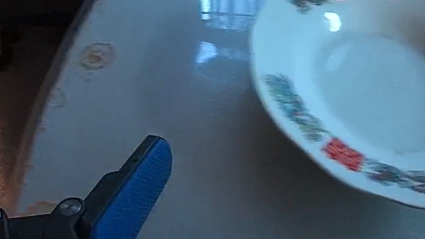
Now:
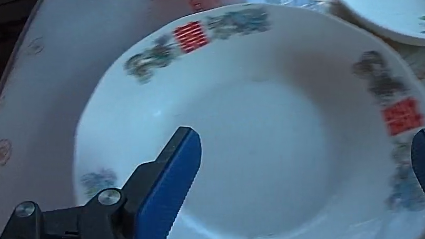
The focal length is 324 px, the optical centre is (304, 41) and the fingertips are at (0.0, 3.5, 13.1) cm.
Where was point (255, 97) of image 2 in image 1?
[385, 49]
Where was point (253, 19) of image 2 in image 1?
out of view
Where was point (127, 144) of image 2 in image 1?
[292, 60]
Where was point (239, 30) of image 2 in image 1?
out of view
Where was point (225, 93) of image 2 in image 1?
[362, 40]
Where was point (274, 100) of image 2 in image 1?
[400, 54]
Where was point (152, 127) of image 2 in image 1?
[308, 51]
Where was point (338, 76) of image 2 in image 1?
out of view
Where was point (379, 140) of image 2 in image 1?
out of view
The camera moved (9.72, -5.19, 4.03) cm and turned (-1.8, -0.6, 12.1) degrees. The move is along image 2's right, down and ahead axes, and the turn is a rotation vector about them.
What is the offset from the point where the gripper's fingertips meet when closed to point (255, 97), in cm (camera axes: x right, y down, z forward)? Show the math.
Match in image 1: (385, 49)
Lens distortion: small
Corrected for the turn = (385, 49) rotated by (1.8, 0.6, -12.1) degrees = (387, 21)
Parallax in x = 387 − 255 = 132 px
Pixels from centre = 387 − 304 = 83 px
Depth = (focal length × move right − pixels from centre × move ahead) / parallax = (324 × 9.72 − 83 × 4.03) / 132 = (3149.28 − 334.49) / 132 = 2814.79 / 132 = 21.3 cm
Right of the camera = (x − centre x) × depth / focal length = (255 − 304) × 21.3 / 324 = -3.2 cm
Down from the camera = (y − centre y) × depth / focal length = (97 − 41) × 21.3 / 324 = 3.7 cm
From the fingertips = (right, down, depth) − fingertips = (-3.2, 3.7, 21.3) − (0.0, 3.5, 13.1) = (-3.2, 0.2, 8.2) cm
Would closing now pinch that exact spot? no
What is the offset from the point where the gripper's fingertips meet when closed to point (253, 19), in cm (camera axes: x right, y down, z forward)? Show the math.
Match in image 1: out of view, so can't triangulate
Depth by eye ≈ 22.5 cm
Right of the camera = (x − centre x) × depth / focal length = (253 − 304) × 22.5 / 324 = -3.5 cm
Down from the camera = (y − centre y) × depth / focal length = (19 − 41) × 22.5 / 324 = -1.5 cm
From the fingertips = (right, down, depth) − fingertips = (-3.5, -1.5, 22.5) − (0.0, 3.5, 13.1) = (-3.5, -5.0, 9.4) cm
Would closing now pinch that exact spot? no
